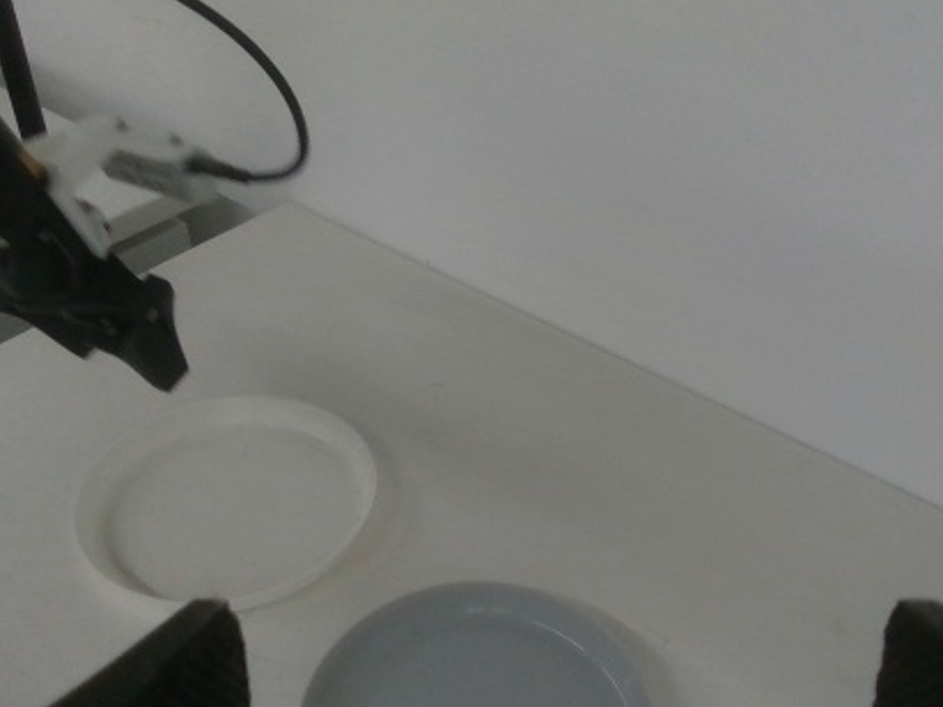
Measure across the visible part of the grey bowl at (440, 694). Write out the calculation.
Actual span ≈ 18.1 cm
Edge pixels: (306, 694), (645, 694)
Span in pixels = 645 − 306 = 339 px
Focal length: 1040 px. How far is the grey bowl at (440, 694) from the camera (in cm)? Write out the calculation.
Depth = focal length × actual span ÷ span in pixels = 1040 × 18.1 ÷ 339 = 55.5 cm
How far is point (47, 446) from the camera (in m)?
0.719
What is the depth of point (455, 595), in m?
0.607
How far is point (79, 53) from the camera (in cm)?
109.5
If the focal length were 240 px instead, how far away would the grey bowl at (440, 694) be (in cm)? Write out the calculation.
Depth = focal length × actual span ÷ span in pixels = 240 × 18.1 ÷ 339 = 12.8 cm
